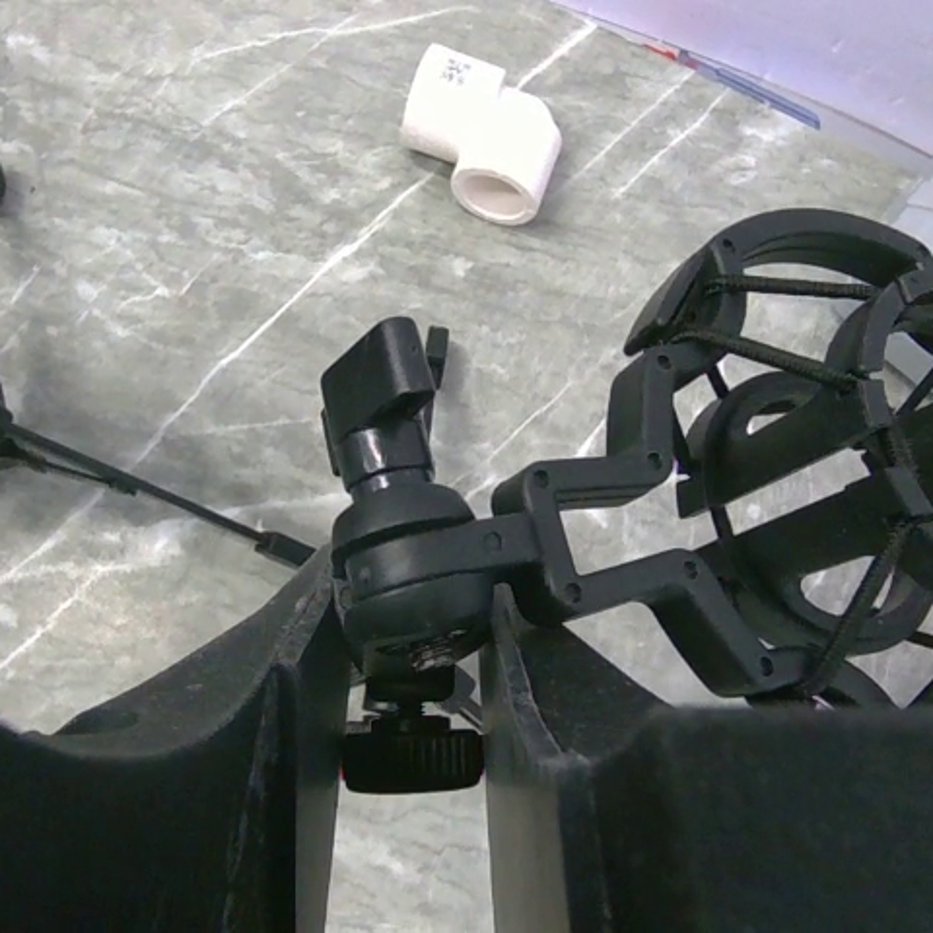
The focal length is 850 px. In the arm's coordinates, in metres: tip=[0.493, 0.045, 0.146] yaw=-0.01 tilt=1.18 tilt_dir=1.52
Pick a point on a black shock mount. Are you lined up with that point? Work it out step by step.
Black shock mount: at (893, 467)
Spot straight below the gripper: (416, 568)
Error right in the picture ≈ 0.062 m
Error up in the picture ≈ 0.007 m
Picture right, in the arm's axes = (cos(yaw), sin(yaw)) = (cos(-0.01), sin(-0.01)) = (1.000, -0.010)
Picture up, in the arm's axes = (-sin(yaw), cos(yaw)) = (0.010, 1.000)
Move = error right × picture right + error up × picture up = 0.062 × (1.000, -0.010) + 0.007 × (0.010, 1.000) = (0.062, 0.006) m
Target = tip + move = (0.493, 0.045) + (0.062, 0.006) = (0.555, 0.051) m
Length of the move = √(0.062² + 0.006²) = 0.062 m
Lined up (within 0.02 m)? 0.062 ≥ 0.02, so no
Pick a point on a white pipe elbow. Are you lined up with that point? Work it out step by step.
White pipe elbow: at (486, 131)
Spot straight below the gripper: (416, 568)
Error right in the picture ≈ 0.028 m
Error up in the picture ≈ 0.178 m
Picture right, in the arm's axes = (cos(yaw), sin(yaw)) = (cos(-0.01), sin(-0.01)) = (1.000, -0.010)
Picture up, in the arm's axes = (-sin(yaw), cos(yaw)) = (0.010, 1.000)
Move = error right × picture right + error up × picture up = 0.028 × (1.000, -0.010) + 0.178 × (0.010, 1.000) = (0.030, 0.178) m
Target = tip + move = (0.493, 0.045) + (0.030, 0.178) = (0.523, 0.223) m
Length of the move = √(0.030² + 0.178²) = 0.181 m
Lined up (within 0.02 m)? 0.181 ≥ 0.02, so no
